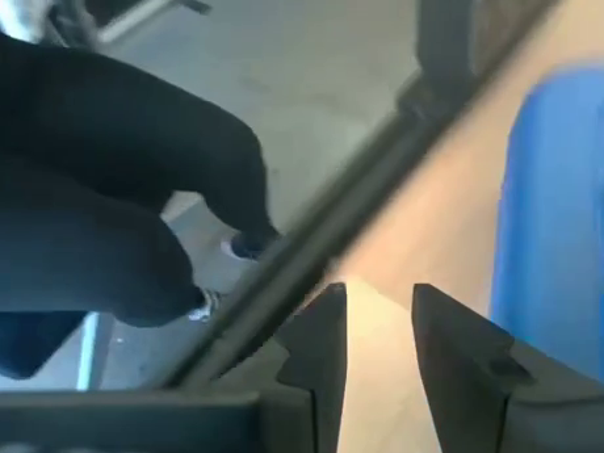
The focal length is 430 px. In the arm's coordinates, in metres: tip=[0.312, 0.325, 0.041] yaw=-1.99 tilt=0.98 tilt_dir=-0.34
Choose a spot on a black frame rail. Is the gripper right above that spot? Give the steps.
Black frame rail: at (319, 250)
Spot straight below the gripper: (391, 363)
Offset right in the picture ≈ -0.025 m
Offset up in the picture ≈ 0.043 m
Picture right, in the arm's axes = (cos(yaw), sin(yaw)) = (cos(-1.99), sin(-1.99)) = (-0.407, -0.913)
Picture up, in the arm's axes = (-sin(yaw), cos(yaw)) = (0.913, -0.407)
Move = offset right × picture right + offset up × picture up = -0.025 × (-0.407, -0.913) + 0.043 × (0.913, -0.407) = (0.049, 0.005) m
Target = tip + move = (0.312, 0.325) + (0.049, 0.005) = (0.361, 0.330) m
Length of the move = √(0.049² + 0.005²) = 0.049 m
Lined up (within 0.02 m)? 0.049 ≥ 0.02, so no
